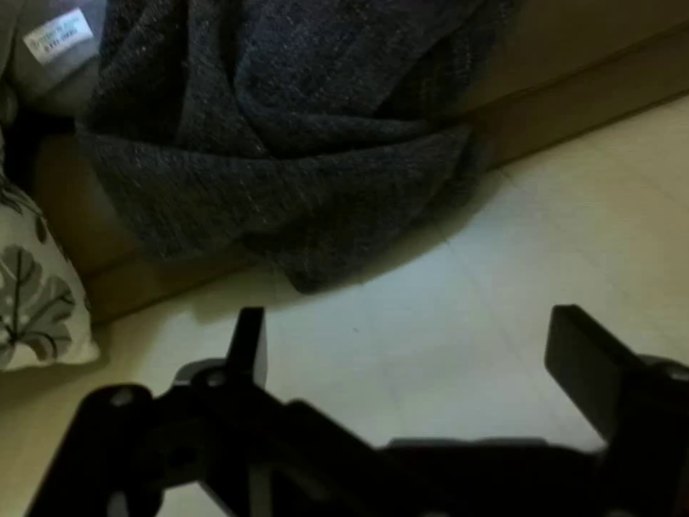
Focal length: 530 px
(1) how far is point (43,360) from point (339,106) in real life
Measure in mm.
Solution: 317 millimetres
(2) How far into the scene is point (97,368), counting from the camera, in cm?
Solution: 51.6 centimetres
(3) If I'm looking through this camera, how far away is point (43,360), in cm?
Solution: 42.3 centimetres
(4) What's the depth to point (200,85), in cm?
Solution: 37.7 centimetres
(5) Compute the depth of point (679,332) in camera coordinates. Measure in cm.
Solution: 34.4 centimetres
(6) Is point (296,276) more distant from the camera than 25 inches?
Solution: No
